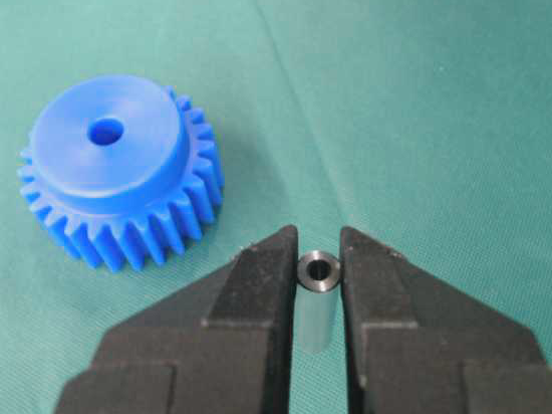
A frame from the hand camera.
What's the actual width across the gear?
It's about 0.078 m across.
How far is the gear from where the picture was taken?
Close to 0.242 m.
